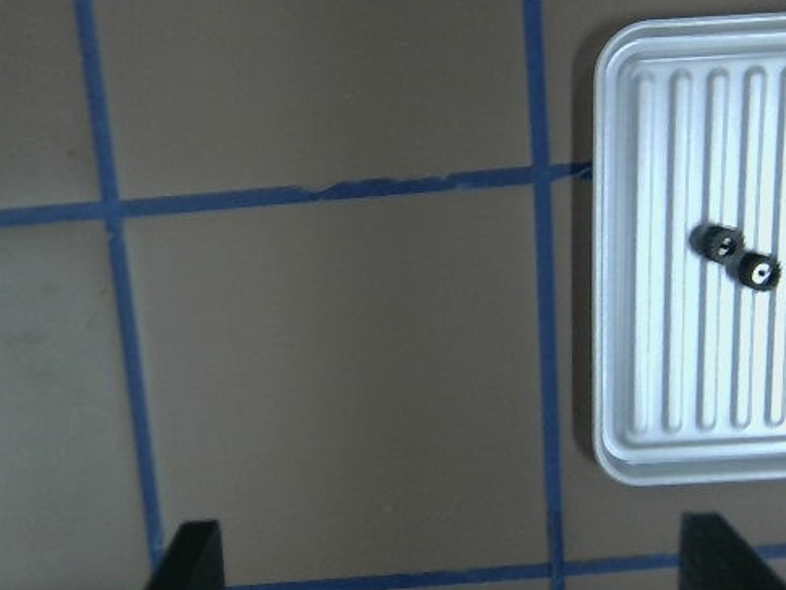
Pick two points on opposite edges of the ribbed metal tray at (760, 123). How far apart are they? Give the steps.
Actual size ≈ 26.4 cm
Edges: (750, 17), (750, 477)
Apparent size = 477 - 17 = 460 px
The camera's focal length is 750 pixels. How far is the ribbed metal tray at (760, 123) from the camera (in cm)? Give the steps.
Depth = focal length × actual size / apparent size = 750 × 26.4 / 460 = 43.0 cm
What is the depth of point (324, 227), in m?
0.423
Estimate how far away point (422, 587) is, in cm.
46.5
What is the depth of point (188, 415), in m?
0.444
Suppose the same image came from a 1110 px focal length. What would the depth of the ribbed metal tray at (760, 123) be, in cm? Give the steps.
Depth = focal length × actual size / apparent size = 1110 × 26.4 / 460 = 63.7 cm
